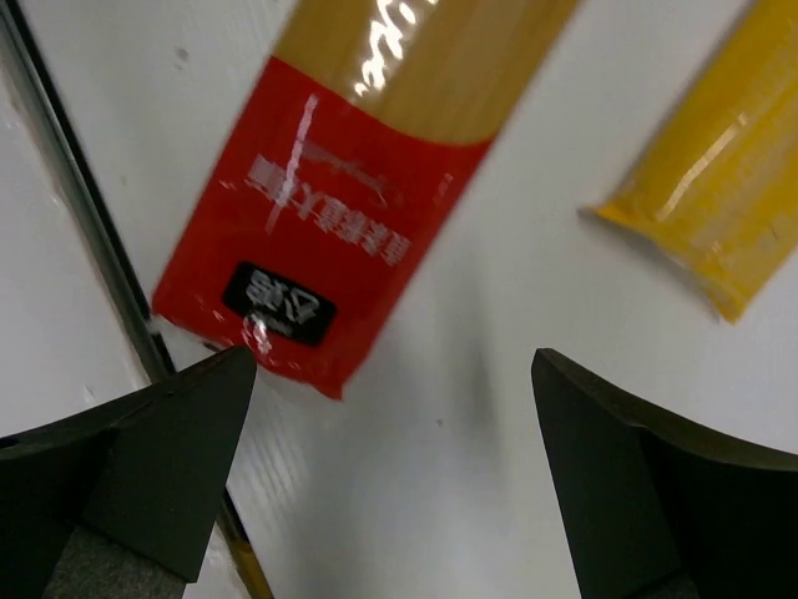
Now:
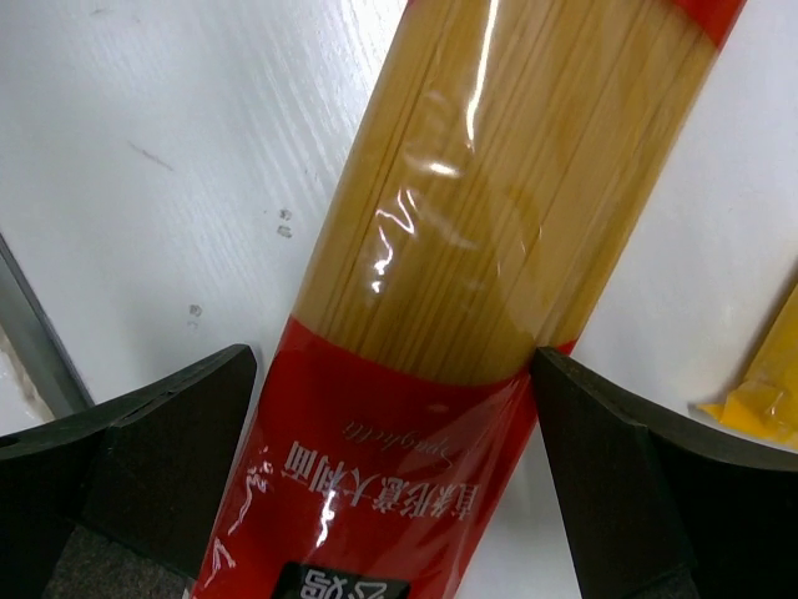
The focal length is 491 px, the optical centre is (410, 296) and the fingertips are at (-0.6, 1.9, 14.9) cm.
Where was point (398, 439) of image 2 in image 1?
[347, 168]
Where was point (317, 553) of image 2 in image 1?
[264, 255]
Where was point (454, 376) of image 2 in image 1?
[413, 128]
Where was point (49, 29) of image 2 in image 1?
out of view
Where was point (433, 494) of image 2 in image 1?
[366, 226]
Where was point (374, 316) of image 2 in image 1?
[344, 61]
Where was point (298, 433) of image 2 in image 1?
[263, 147]
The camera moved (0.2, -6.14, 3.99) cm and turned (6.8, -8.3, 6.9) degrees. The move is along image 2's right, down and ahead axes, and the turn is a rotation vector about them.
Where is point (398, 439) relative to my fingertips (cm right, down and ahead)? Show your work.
Same point in image 1: (347, 168)
Lens distortion: small
Corrected for the turn = (347, 168) rotated by (-6.8, 8.3, -6.9) degrees = (408, 233)
Disparity in y = 233 - 439 = -206 px
Pixels from centre = 233 - 296 = -63 px
Depth = (focal length × move down - pixels from centre × move ahead) / disparity = (491 × (-6.14) - (-63) × 3.99) / (-206) = (-3014.74 - (-251.37)) / (-206) = -2763.37 / (-206) = 13.4 cm
Right of the camera = (x - centre x) × depth / focal length = (398 - 410) × 13.4 / 491 = -0.3 cm
Down from the camera = (y - centre y) × depth / focal length = (439 - 296) × 13.4 / 491 = 3.9 cm
Offset = (right, down, depth) - fingertips = (-0.3, 3.9, 13.4) - (-0.6, 1.9, 14.9) = (0.3, 2.0, -1.5) cm
Between the fingers? maybe
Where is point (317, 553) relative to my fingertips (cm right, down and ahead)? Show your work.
Same point in image 1: (264, 255)
Lens distortion: small
Corrected for the turn = (264, 255) rotated by (-6.8, 8.3, -6.9) degrees = (338, 327)
Disparity in y = 327 - 553 = -226 px
Pixels from centre = 327 - 296 = 31 px
Depth = (focal length × move down - pixels from centre × move ahead) / disparity = (491 × (-6.14) - 31 × 3.99) / (-226) = (-3014.74 - 123.69) / (-226) = -3138.43 / (-226) = 13.9 cm
Right of the camera = (x - centre x) × depth / focal length = (317 - 410) × 13.9 / 491 = -2.6 cm
Down from the camera = (y - centre y) × depth / focal length = (553 - 296) × 13.9 / 491 = 7.3 cm
Offset = (right, down, depth) - fingertips = (-2.6, 7.3, 13.9) - (-0.6, 1.9, 14.9) = (-2.0, 5.4, -1.0) cm
Between the fingers? no
